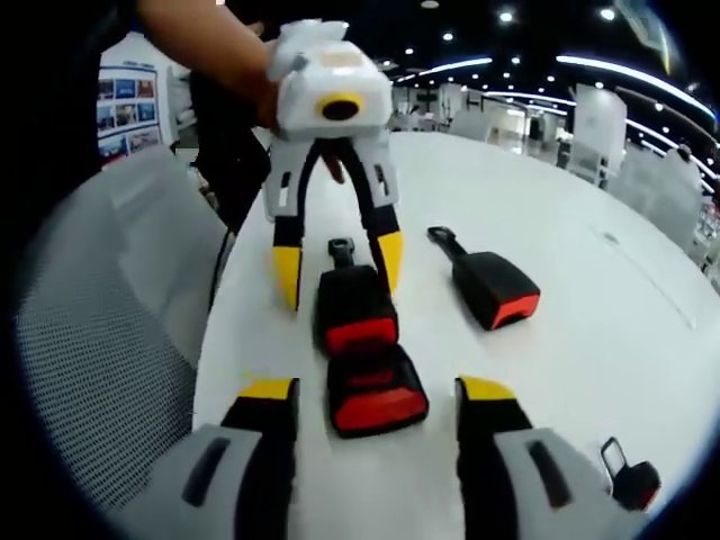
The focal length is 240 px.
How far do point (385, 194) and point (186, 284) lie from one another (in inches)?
8.87

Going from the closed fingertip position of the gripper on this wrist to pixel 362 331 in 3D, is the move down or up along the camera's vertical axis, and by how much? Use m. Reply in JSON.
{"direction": "up", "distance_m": 0.029}

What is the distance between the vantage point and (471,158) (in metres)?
0.666

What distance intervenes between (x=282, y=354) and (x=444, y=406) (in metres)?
0.114

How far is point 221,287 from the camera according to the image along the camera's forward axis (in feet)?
0.721

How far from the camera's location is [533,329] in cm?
15.3

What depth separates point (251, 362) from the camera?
0.150m

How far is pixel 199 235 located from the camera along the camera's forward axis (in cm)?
24.6

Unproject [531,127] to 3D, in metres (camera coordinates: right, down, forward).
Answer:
(3.874, -3.518, 3.805)

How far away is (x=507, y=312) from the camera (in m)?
0.145

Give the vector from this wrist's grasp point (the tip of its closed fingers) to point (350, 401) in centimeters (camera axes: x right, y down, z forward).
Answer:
(-1.2, -0.3, -2.6)

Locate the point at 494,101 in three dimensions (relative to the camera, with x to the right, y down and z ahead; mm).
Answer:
(3079, -4249, 4016)

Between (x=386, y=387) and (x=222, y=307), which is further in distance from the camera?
(x=222, y=307)

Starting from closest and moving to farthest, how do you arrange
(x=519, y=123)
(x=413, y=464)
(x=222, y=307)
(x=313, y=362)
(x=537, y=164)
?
(x=413, y=464) → (x=313, y=362) → (x=222, y=307) → (x=537, y=164) → (x=519, y=123)

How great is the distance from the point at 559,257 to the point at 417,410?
0.862 ft

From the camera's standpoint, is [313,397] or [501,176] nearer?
[313,397]

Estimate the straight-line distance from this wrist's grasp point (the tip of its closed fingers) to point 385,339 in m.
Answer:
0.029

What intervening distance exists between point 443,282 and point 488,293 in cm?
5.7

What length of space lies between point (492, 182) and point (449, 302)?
0.409 meters

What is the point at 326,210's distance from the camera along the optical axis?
34.7cm

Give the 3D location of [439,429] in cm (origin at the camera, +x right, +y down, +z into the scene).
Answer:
(4.0, 8.6, 10.9)

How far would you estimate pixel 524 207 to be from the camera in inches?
13.57

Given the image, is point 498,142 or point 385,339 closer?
point 385,339

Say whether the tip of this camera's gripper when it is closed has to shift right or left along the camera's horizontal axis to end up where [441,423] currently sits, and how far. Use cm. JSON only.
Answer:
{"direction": "right", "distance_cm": 3.7}

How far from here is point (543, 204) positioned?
36.2cm

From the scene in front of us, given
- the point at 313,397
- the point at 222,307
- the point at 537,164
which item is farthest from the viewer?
the point at 537,164

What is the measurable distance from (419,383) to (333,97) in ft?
0.536
